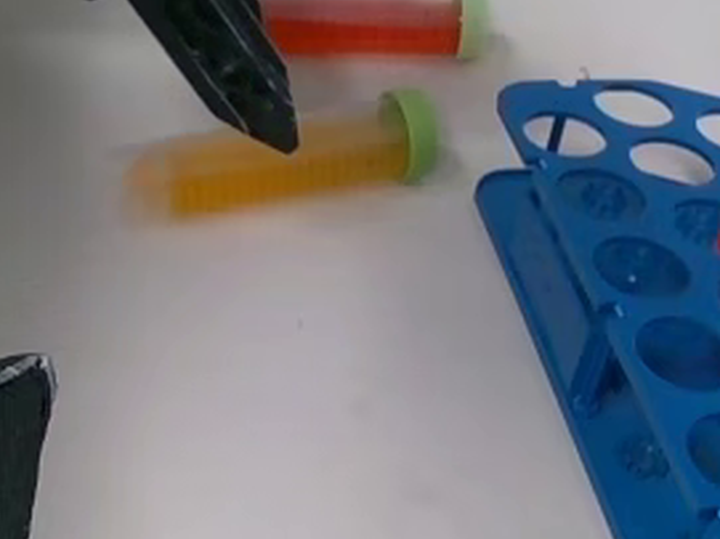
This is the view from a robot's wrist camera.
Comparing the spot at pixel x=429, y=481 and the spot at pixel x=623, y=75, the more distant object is the spot at pixel x=623, y=75.
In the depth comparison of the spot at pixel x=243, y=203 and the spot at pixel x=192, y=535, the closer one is the spot at pixel x=192, y=535.
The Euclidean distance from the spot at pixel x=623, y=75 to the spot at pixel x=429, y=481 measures 25.2 centimetres.
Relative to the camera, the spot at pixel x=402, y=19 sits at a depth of 45.6 centimetres.
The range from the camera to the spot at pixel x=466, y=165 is 41.1 centimetres.
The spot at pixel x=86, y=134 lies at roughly 40.7 centimetres from the camera.
